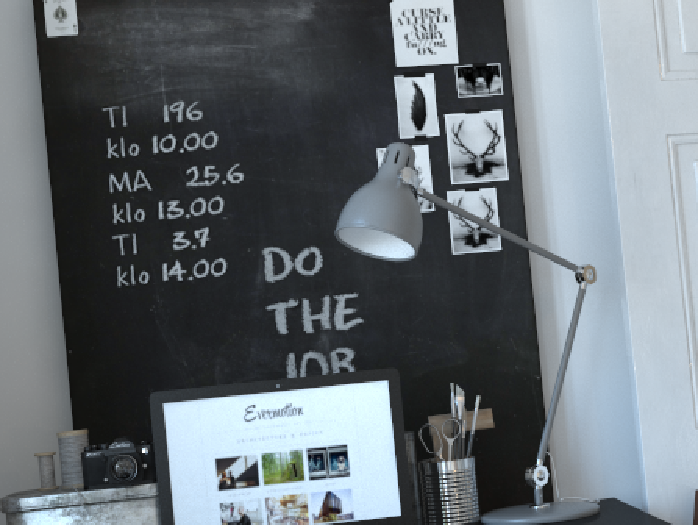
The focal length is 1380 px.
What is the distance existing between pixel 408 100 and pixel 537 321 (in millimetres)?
537

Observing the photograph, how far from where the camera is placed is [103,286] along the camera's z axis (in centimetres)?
285

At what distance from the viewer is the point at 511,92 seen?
2902mm

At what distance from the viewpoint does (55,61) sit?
2884mm

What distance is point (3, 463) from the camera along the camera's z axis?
9.45ft

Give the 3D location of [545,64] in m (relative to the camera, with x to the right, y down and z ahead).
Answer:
(0.42, -0.42, 2.96)

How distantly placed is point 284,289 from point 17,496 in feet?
2.17

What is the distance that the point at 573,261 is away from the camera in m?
2.94

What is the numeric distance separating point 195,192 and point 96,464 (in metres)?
0.63

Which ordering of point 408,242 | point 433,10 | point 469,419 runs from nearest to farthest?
1. point 408,242
2. point 469,419
3. point 433,10

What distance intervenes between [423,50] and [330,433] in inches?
33.9

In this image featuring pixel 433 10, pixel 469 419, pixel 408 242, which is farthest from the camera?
pixel 433 10

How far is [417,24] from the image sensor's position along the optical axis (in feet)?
9.53

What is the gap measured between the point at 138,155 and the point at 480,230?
0.71 m

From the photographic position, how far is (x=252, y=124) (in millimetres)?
2884

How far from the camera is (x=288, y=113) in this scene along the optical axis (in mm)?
2888

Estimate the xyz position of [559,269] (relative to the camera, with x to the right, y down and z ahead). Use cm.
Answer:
(45, 1, 293)

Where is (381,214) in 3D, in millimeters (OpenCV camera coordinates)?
(57, -81, 2383)

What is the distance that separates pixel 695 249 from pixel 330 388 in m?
0.83

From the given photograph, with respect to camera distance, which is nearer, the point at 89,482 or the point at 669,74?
the point at 89,482

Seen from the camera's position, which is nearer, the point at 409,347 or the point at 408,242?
the point at 408,242

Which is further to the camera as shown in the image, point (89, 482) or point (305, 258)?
point (305, 258)

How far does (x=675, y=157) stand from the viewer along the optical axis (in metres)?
2.80
